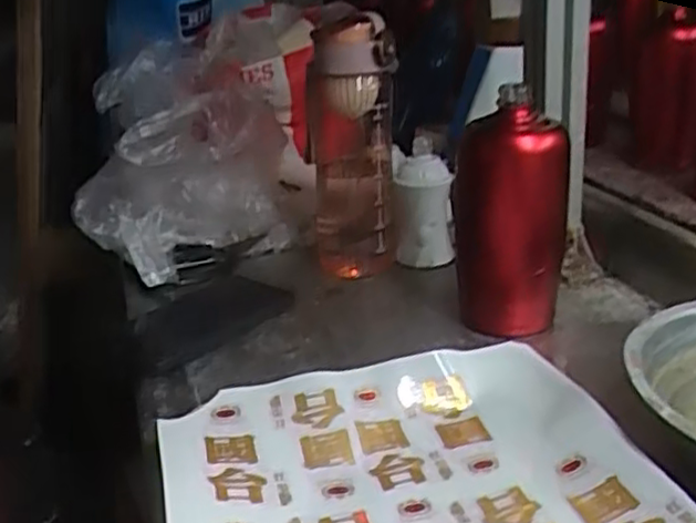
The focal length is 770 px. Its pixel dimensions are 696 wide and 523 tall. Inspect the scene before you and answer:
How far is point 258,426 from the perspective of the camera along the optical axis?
495mm

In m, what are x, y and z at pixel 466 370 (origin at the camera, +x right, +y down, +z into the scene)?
(0.083, 0.076, 0.541)

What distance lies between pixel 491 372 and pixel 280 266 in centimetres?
33.2

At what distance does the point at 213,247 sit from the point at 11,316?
1.592 m

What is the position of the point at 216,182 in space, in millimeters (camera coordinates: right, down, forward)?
(-142, -85, 833)

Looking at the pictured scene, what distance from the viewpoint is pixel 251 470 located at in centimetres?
45.8

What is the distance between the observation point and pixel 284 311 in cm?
67.6

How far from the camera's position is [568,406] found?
48.9 centimetres

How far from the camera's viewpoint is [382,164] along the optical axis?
71.1 cm

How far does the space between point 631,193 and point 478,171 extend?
307 millimetres

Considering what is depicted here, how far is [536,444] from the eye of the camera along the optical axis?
1.557 feet

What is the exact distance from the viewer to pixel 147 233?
726 mm

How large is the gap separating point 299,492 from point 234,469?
4.1 cm

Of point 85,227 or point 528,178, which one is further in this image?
point 85,227

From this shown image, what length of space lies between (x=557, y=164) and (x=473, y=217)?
0.254 feet

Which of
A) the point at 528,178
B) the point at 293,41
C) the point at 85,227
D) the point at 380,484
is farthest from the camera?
the point at 293,41

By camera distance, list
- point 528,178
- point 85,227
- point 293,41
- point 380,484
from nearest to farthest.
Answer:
point 380,484 → point 528,178 → point 85,227 → point 293,41

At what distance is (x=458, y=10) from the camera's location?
113.8 cm

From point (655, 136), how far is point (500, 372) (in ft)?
1.702

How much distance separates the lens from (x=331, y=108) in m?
0.702

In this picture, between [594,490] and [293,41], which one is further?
[293,41]

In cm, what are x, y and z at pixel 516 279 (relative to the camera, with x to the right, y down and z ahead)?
(12.9, 1.4, 59.7)

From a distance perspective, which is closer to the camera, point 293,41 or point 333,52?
point 333,52
